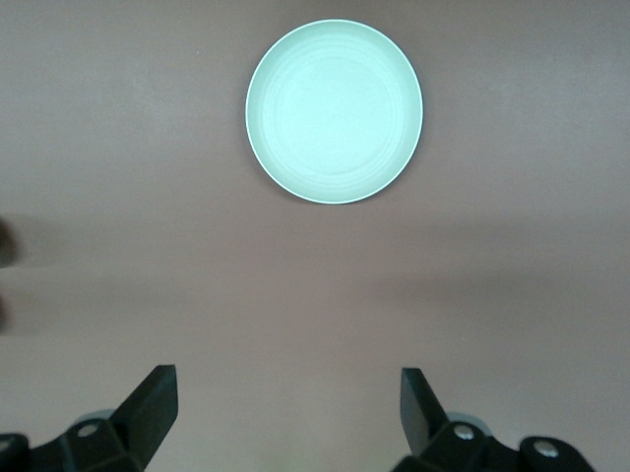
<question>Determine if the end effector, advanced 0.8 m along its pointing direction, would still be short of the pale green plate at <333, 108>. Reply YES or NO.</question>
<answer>NO</answer>
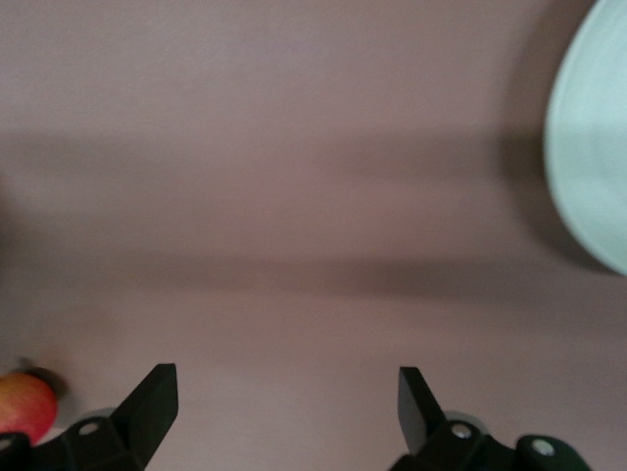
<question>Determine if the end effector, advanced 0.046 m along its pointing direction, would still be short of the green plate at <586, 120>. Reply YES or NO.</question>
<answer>YES</answer>
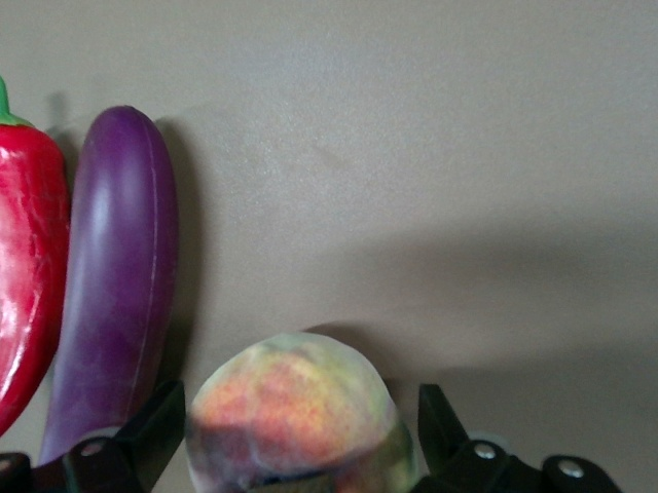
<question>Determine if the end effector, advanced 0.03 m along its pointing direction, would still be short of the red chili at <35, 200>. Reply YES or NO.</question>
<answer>NO</answer>
